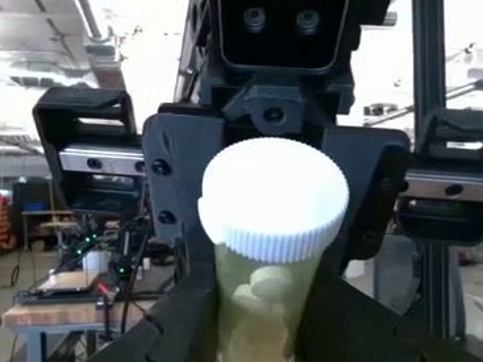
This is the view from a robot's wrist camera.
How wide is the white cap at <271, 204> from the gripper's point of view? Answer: 2.5 centimeters or so.
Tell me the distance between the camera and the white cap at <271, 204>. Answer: Depth: 7.1 centimeters.
